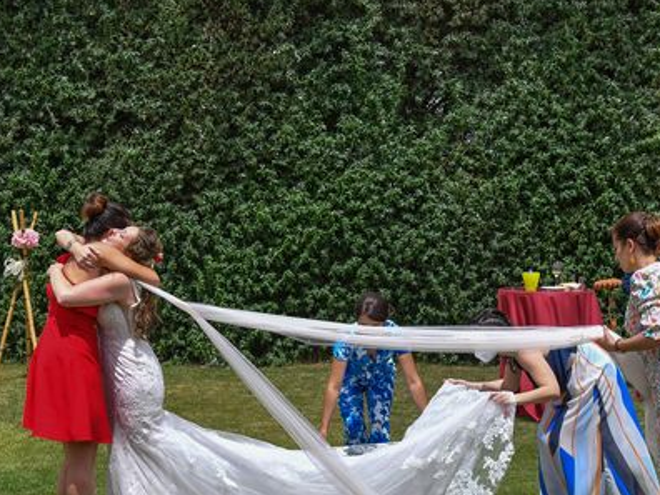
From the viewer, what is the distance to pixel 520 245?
13.0 m

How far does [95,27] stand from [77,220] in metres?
2.23

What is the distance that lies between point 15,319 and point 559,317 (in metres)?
6.35

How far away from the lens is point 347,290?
13157 millimetres

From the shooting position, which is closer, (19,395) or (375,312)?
(375,312)

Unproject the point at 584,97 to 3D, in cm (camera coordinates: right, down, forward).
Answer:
(285, -168, 1306)

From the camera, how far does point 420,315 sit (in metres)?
13.1

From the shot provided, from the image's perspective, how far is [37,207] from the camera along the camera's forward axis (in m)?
13.5

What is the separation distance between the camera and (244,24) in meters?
13.4

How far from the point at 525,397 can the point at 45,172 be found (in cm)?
825

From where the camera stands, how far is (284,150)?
43.5ft

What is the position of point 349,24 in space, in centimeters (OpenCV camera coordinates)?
(22, -252, 1322)

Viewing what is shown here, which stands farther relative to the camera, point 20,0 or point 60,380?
point 20,0

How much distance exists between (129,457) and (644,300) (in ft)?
8.99

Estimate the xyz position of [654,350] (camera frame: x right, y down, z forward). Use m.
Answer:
(1.53, 0.49, 5.51)

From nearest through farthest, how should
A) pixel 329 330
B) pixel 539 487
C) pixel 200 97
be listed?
pixel 329 330 → pixel 539 487 → pixel 200 97

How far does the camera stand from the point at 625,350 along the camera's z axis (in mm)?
5513

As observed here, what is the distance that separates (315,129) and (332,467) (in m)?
7.45

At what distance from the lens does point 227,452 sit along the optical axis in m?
6.36

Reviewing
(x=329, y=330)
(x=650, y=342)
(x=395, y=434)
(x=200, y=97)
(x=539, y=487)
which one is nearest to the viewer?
(x=650, y=342)

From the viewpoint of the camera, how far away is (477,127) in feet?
43.1

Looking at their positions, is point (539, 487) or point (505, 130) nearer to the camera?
point (539, 487)

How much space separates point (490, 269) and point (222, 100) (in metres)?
3.57
